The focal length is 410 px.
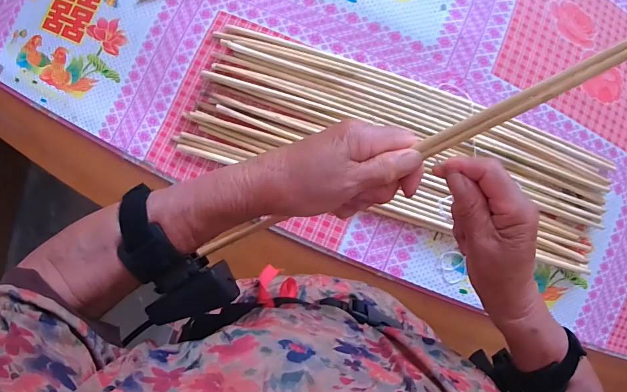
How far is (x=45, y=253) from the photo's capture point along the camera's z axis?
0.25 m

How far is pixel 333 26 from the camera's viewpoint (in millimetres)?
517

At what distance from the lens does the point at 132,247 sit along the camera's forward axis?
0.25 meters

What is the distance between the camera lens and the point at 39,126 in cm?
55.6

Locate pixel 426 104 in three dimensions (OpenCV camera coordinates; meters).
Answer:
(0.148, -0.120, 0.515)

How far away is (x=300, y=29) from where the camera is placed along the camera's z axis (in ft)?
1.71

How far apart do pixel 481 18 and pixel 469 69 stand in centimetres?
8.3

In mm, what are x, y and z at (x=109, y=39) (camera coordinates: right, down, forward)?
(-316, -230, 534)

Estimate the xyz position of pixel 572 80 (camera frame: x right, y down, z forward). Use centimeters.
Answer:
(16.4, -7.2, 21.5)

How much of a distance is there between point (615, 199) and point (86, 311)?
2.232 ft

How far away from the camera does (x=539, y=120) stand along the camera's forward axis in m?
0.51

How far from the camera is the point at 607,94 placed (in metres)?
0.50

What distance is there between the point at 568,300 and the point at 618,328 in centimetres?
13.6

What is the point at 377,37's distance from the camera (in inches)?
20.30

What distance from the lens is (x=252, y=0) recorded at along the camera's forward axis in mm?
518
